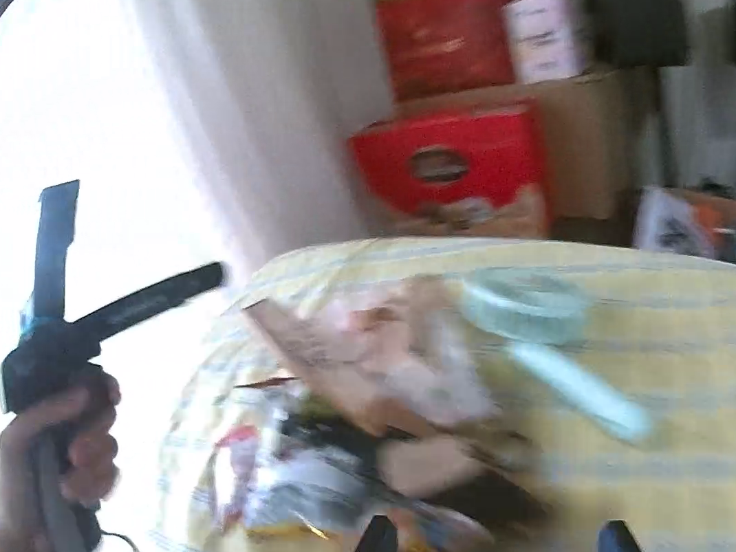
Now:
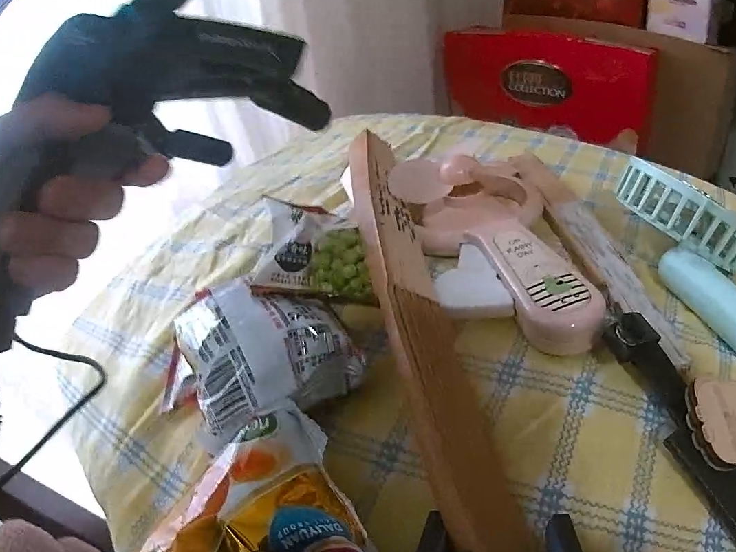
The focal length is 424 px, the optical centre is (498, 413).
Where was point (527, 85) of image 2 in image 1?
[432, 169]
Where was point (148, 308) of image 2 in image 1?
[179, 456]
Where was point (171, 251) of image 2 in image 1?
[182, 408]
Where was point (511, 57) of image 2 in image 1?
[411, 148]
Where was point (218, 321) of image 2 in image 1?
[237, 473]
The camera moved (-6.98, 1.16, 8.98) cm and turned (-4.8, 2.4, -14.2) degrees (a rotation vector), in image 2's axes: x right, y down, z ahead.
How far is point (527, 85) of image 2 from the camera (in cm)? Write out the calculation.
Same point in image 1: (432, 169)
Lens distortion: too large to triangulate
Estimated depth ≈ 48.9 cm
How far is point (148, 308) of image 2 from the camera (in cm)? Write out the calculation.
Same point in image 1: (179, 456)
Lens distortion: too large to triangulate
Estimated depth ≈ 20.2 cm
